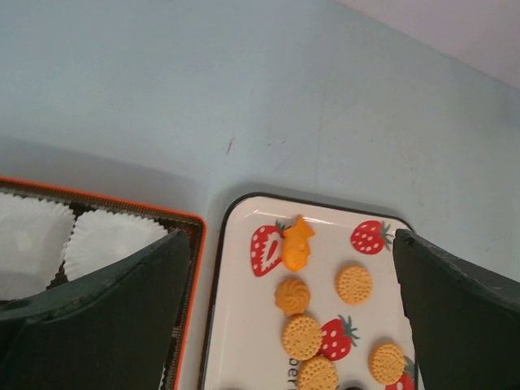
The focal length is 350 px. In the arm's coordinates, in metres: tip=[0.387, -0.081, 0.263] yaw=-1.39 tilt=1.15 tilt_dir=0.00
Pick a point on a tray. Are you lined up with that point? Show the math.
Tray: at (233, 309)
Where the gripper would land if it went straight down: (206, 263)
Error right in the picture ≈ 0.031 m
Error up in the picture ≈ -0.048 m
Picture right, in the arm's axes = (cos(yaw), sin(yaw)) = (cos(-1.39), sin(-1.39)) = (0.180, -0.984)
Picture up, in the arm's axes = (-sin(yaw), cos(yaw)) = (0.984, 0.180)
Move = error right · picture right + error up · picture up = 0.031 · (0.180, -0.984) + (-0.048) · (0.984, 0.180) = (-0.042, -0.039) m
Target = tip + move = (0.387, -0.081) + (-0.042, -0.039) = (0.345, -0.120) m
Distance to move = √((-0.042)² + (-0.039)²) = 0.057 m
Lined up (within 0.02 m)? 0.057 ≥ 0.02, so no
